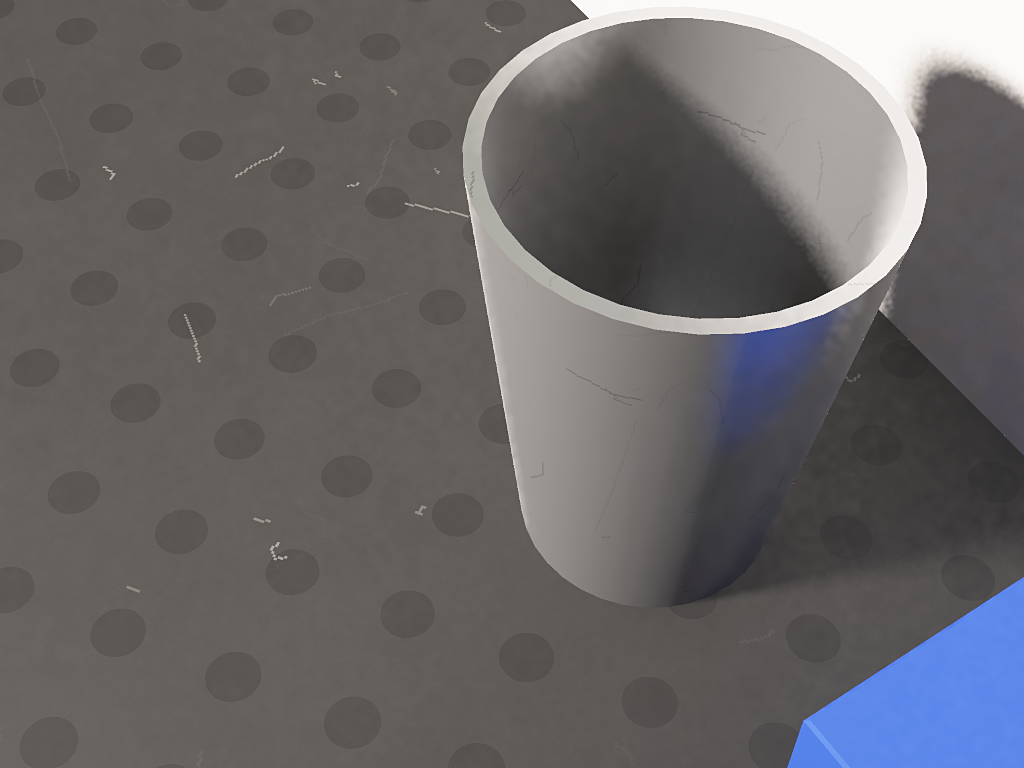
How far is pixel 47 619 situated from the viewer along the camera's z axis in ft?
1.04

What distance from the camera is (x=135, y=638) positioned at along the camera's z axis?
316mm

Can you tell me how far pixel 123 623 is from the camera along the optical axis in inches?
12.53

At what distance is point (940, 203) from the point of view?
0.33 metres

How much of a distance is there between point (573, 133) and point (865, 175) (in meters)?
0.05

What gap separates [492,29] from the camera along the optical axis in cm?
42.8

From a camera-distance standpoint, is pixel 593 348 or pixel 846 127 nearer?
pixel 593 348

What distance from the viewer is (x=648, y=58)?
0.942 ft

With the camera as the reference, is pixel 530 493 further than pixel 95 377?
No

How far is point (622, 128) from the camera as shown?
0.30 m

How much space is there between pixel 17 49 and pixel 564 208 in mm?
189

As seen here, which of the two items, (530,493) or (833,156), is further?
(530,493)

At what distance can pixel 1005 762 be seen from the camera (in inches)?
10.34

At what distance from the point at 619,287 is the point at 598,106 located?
0.150ft

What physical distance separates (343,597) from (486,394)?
0.190ft

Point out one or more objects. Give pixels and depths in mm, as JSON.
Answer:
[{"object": "cup", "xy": [688, 223], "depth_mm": 314}]

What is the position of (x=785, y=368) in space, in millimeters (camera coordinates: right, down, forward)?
(42, -2, 251)

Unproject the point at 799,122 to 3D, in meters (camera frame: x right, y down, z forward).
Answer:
(0.051, -0.046, 0.287)
